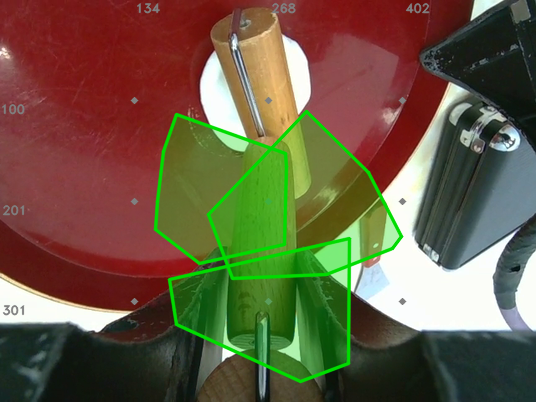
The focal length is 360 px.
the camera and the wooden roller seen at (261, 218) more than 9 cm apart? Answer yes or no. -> Yes.
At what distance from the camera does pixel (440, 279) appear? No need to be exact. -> 64 cm.
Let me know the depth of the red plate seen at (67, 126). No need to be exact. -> 17 cm.
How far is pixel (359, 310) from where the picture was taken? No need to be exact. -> 8 cm.
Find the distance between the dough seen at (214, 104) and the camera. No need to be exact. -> 20 cm.
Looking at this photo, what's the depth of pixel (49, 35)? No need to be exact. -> 15 cm.
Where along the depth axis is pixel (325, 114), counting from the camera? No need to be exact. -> 25 cm.
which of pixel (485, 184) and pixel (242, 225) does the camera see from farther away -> Pixel (485, 184).
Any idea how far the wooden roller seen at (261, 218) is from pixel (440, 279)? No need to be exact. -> 61 cm.
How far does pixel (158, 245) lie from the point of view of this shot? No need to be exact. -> 25 cm.
